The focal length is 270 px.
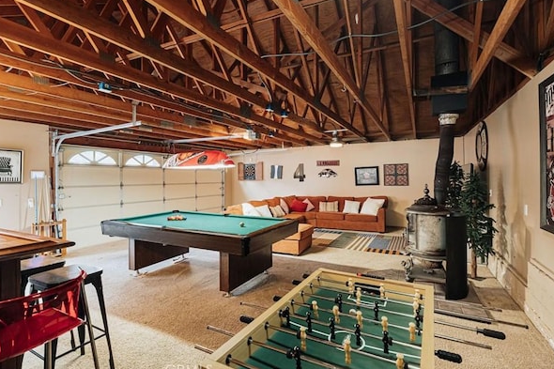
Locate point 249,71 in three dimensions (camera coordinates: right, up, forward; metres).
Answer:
(-0.56, 2.27, 5.37)

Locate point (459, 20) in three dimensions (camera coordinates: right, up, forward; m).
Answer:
(1.89, 1.71, 2.76)

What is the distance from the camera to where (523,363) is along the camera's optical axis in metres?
2.27

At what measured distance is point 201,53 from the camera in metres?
5.28

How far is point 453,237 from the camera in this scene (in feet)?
11.3

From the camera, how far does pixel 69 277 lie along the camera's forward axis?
2157 mm

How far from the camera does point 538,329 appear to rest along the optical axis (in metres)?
2.70

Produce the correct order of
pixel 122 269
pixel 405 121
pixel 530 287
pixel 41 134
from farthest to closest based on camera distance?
pixel 405 121, pixel 41 134, pixel 122 269, pixel 530 287

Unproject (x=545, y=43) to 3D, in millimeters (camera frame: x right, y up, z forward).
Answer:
(2607, 1372, 2593)

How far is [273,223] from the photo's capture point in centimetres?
408

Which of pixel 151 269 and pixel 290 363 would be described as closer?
pixel 290 363

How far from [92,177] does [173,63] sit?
549cm

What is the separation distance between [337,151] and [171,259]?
626 centimetres

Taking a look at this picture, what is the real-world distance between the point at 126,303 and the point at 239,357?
9.28 ft

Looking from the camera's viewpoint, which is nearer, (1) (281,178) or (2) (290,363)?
(2) (290,363)

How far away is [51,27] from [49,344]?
328 centimetres

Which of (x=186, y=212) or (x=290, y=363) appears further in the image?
(x=186, y=212)

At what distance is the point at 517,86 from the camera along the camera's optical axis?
11.0 feet

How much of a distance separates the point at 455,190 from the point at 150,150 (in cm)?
788

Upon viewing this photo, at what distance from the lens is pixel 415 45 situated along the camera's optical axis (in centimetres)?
499

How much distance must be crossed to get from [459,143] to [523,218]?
5.16 m

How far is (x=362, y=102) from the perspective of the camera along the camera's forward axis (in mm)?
4422

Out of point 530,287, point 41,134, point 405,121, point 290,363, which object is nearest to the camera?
point 290,363
